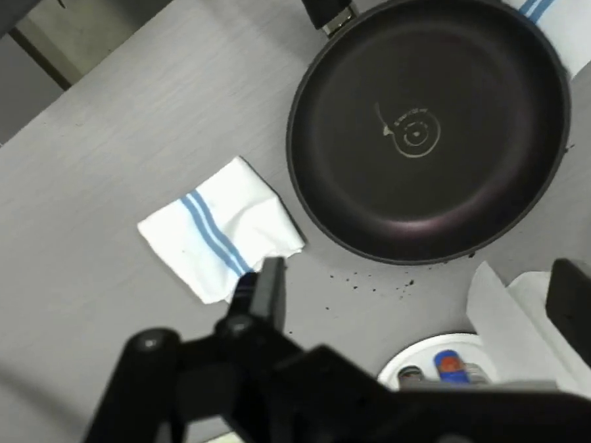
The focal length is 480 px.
Operator: What's the depth of the surface at (262, 374) in this frame, in cm?
Robot: 9.9 cm
Operator: At what distance from the camera does the surface at (372, 405) appear, in cm?
Robot: 8.2 cm
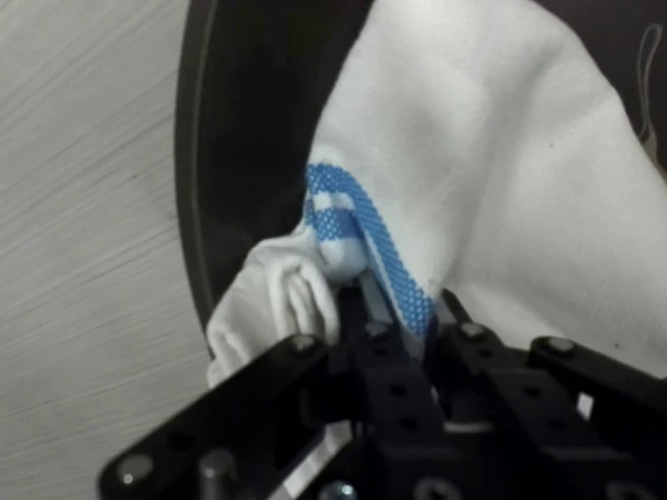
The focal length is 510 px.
Operator: What's the depth of the surface at (653, 116) in this frame, in cm?
Robot: 15.3 cm
Operator: At what distance from the camera does the surface at (212, 462) appear, in cm?
Robot: 8.3 cm
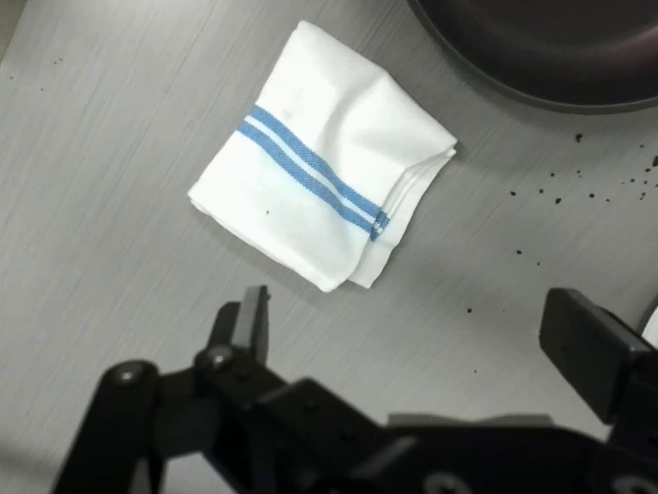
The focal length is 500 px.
Operator: What's the depth of the surface at (445, 108) in this frame, in cm?
Robot: 38.8 cm
Operator: At what distance from the camera does the surface at (406, 384) appear, in cm?
Robot: 49.3 cm
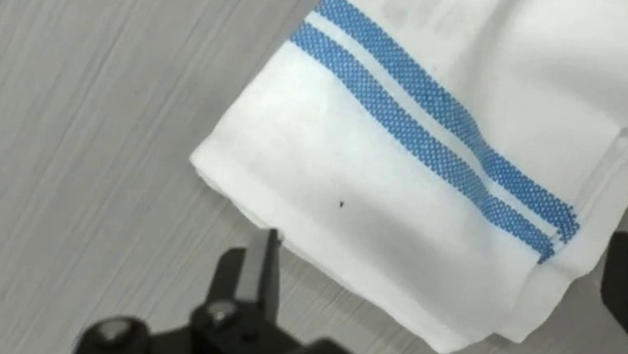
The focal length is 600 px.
Operator: What's the depth of the surface at (259, 329) in this frame, in cm?
Robot: 10.9 cm
Operator: At what distance from the camera does the surface at (235, 200) appear, in cm?
Robot: 25.0 cm
